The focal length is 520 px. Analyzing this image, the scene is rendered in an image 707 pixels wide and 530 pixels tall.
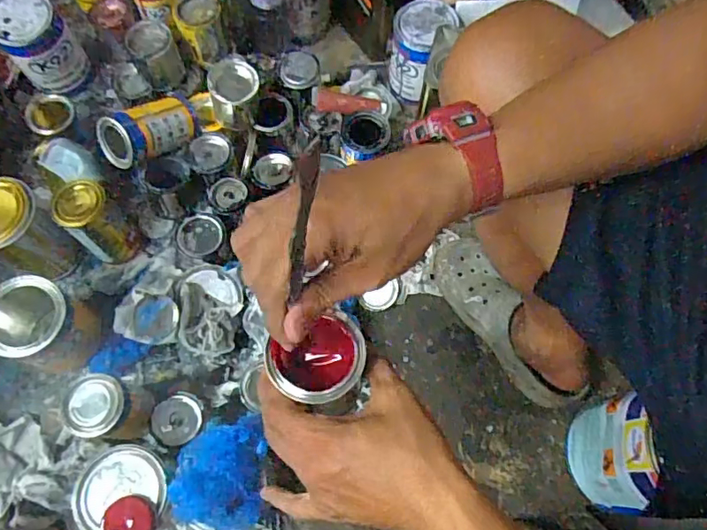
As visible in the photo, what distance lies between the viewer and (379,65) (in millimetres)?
979

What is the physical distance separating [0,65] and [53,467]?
67.5cm

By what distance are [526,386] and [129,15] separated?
0.87 m

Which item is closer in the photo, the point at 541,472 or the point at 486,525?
the point at 486,525

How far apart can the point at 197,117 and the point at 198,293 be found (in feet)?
0.94

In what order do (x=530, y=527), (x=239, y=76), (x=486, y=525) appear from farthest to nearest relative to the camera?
1. (x=239, y=76)
2. (x=530, y=527)
3. (x=486, y=525)

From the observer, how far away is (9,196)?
678 mm

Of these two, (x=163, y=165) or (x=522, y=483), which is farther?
(x=163, y=165)

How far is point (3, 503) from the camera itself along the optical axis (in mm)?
639

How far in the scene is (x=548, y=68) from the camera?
0.45 meters

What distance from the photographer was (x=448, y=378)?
30.18 inches

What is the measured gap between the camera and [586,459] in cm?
66.9

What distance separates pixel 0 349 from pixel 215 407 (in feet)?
0.89

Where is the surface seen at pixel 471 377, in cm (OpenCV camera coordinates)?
(17.5, 16.8, 76.6)

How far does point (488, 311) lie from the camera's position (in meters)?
0.74

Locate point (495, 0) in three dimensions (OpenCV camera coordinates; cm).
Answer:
(22.8, -42.3, 85.0)

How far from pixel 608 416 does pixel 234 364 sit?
0.51 m

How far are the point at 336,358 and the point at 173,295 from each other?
42.6 centimetres

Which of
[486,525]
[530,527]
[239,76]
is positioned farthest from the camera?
[239,76]

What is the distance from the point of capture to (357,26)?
3.066 feet

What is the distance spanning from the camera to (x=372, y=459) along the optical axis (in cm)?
33.3

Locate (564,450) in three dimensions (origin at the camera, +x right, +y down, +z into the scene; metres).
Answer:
(0.300, 0.264, 0.728)
